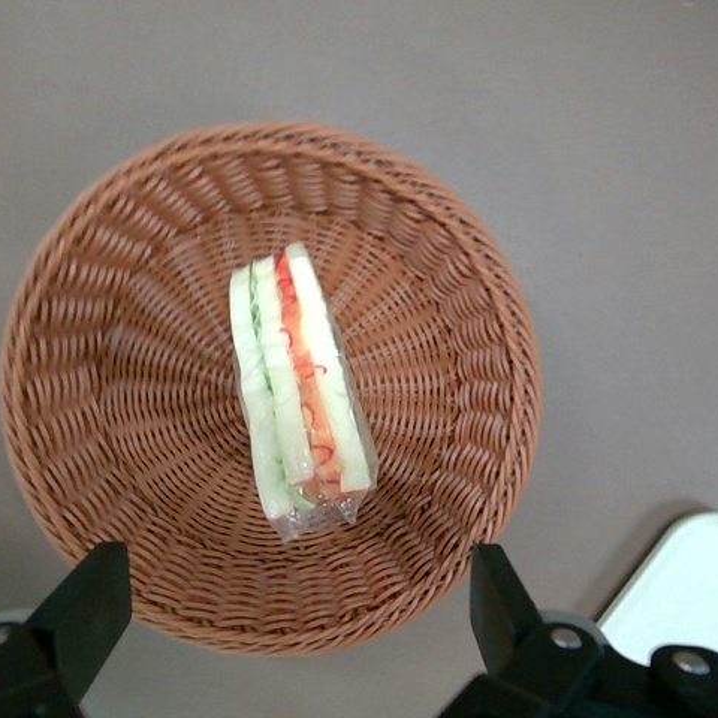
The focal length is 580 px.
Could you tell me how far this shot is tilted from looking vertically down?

around 6 degrees

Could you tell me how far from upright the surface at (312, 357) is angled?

around 58 degrees

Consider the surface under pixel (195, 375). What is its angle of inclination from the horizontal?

around 5 degrees

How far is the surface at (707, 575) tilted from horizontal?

around 0 degrees

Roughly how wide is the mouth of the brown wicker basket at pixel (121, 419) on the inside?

around 27 cm

